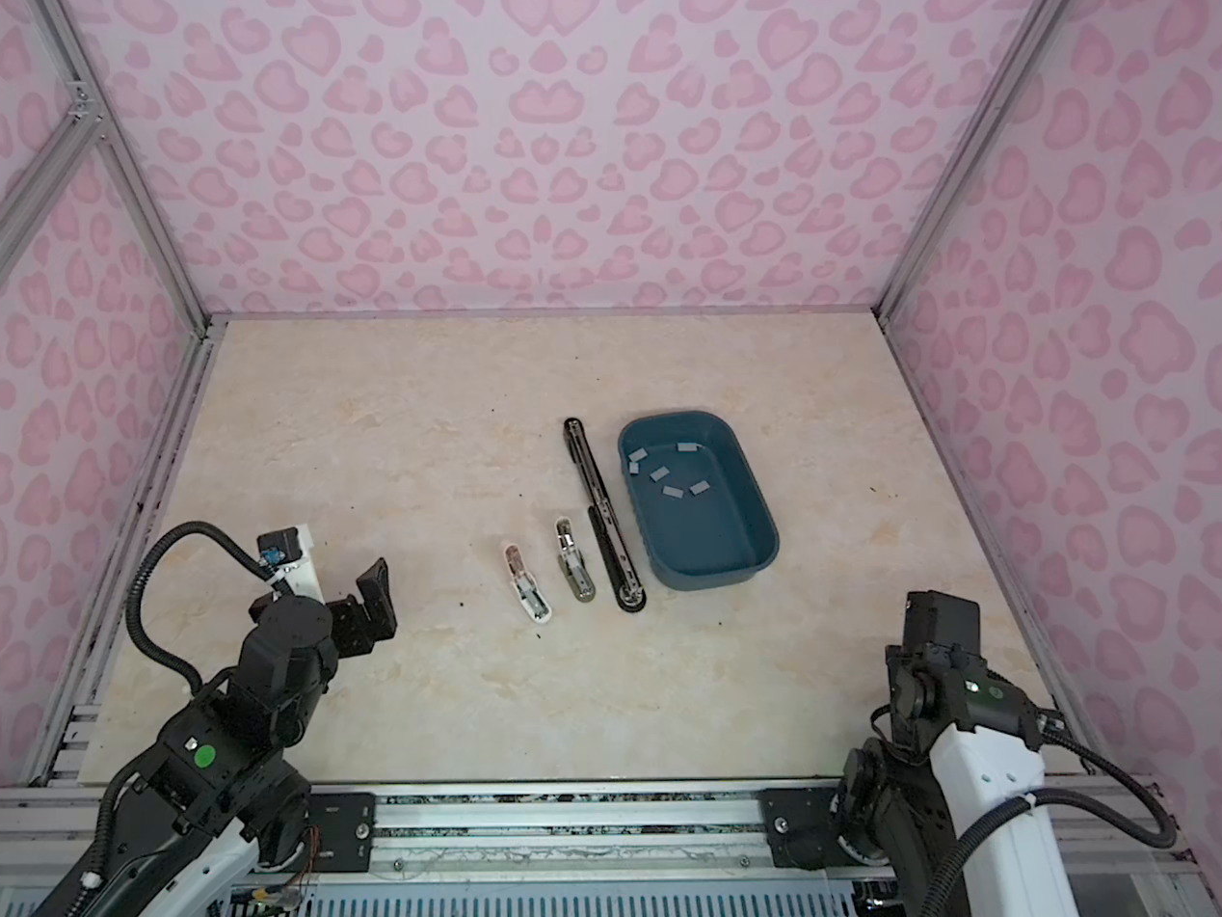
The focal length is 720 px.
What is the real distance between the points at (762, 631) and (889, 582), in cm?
18.7
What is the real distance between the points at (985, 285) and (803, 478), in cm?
37.9
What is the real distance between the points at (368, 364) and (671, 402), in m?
0.487
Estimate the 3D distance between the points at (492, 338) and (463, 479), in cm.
27.7
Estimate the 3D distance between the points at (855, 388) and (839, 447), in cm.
12.7
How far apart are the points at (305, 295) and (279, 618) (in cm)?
75.3
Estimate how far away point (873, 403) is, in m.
1.118
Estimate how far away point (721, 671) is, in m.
0.858
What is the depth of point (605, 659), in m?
0.869
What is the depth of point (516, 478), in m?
1.025
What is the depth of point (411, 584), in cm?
93.3
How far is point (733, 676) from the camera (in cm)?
85.2
